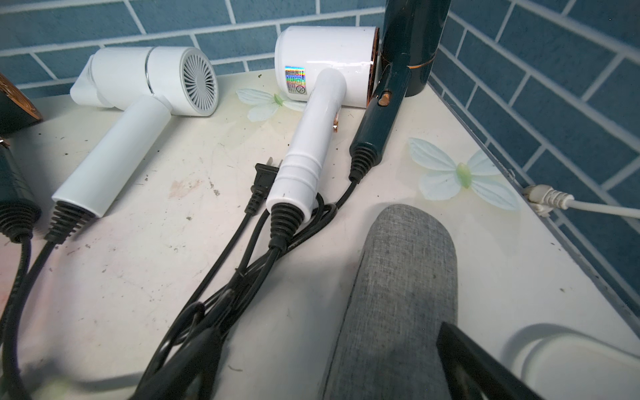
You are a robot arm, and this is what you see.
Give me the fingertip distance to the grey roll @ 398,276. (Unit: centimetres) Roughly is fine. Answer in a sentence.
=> Distance from the claw tips to the grey roll @ 398,276 is estimated at 5 cm.
